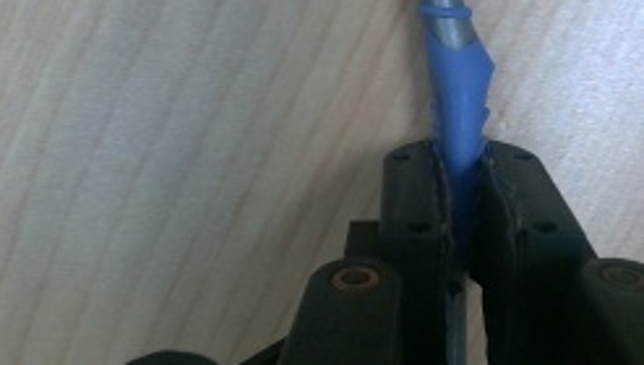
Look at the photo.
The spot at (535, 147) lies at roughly 102 millimetres from the camera.
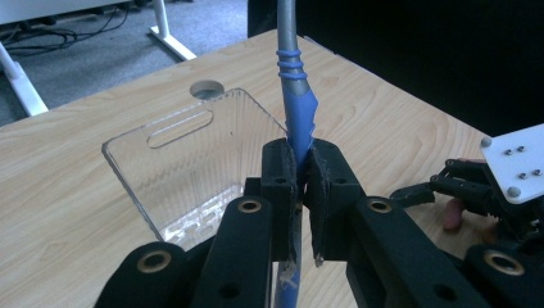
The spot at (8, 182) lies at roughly 276 millimetres from the camera.
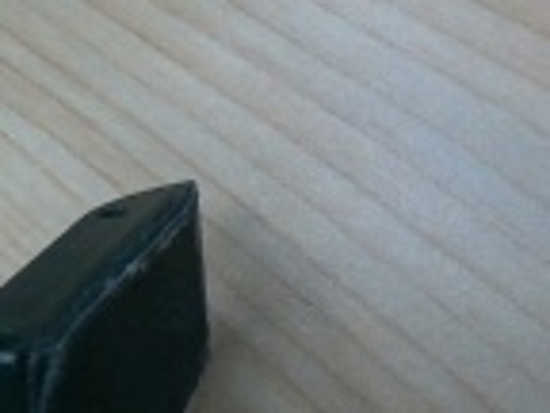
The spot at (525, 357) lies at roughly 98 millimetres from the camera.
